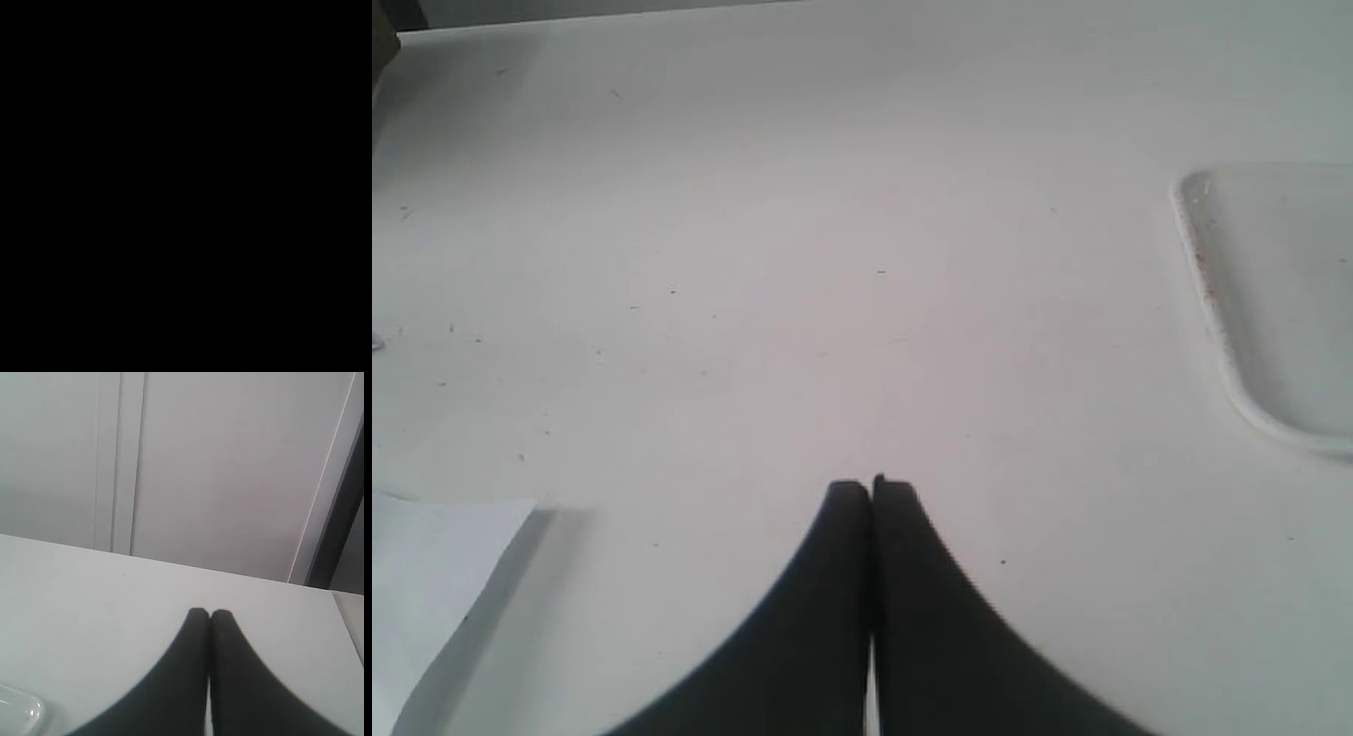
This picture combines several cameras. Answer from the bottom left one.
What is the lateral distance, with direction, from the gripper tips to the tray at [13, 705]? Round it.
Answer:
22 centimetres to the left
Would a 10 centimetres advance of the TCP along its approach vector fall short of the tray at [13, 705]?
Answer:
yes
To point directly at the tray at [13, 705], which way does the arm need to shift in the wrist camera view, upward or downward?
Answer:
down
